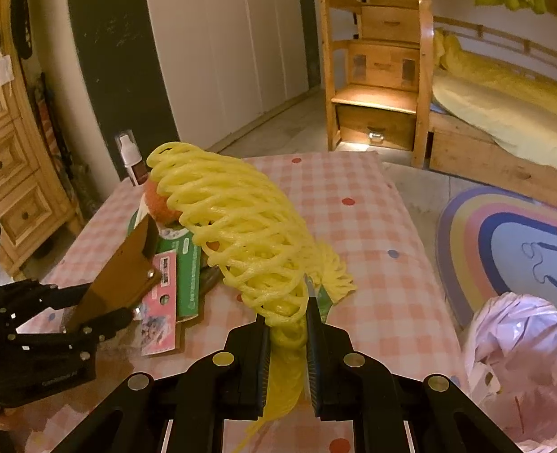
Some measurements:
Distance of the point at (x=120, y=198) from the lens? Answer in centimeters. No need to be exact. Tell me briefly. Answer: The distance from the camera to the point at (x=120, y=198) is 40 cm.
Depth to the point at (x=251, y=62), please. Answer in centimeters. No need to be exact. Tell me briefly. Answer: The distance from the camera to the point at (x=251, y=62) is 154 cm.
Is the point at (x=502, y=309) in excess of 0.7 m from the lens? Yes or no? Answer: no
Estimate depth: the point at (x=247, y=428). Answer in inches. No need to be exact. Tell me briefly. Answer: The point at (x=247, y=428) has a depth from the camera of 6 in.
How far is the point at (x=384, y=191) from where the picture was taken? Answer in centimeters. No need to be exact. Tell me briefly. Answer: The point at (x=384, y=191) appears at a camera distance of 34 cm.
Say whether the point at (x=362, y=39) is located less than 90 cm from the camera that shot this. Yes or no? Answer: no
